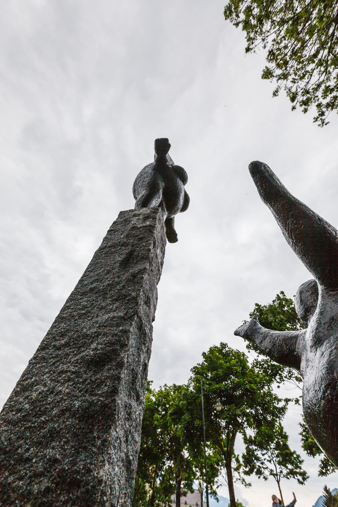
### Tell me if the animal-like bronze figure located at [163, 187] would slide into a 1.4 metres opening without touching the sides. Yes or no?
Yes

